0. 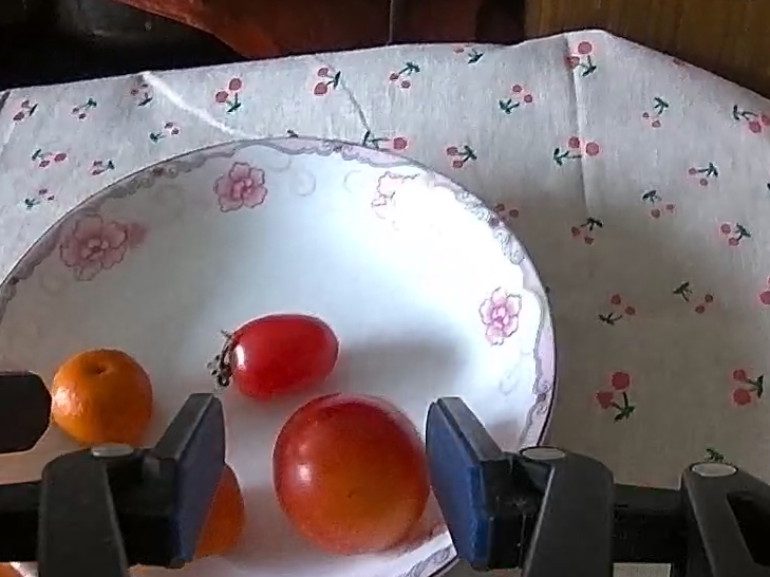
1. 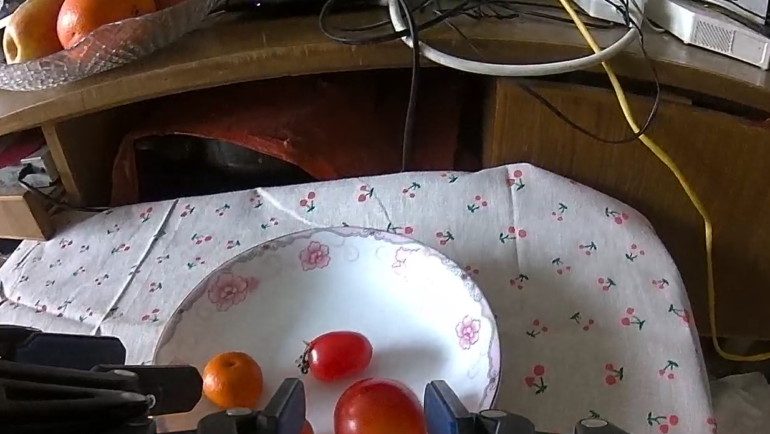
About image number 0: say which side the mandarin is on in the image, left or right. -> left
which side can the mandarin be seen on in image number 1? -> left
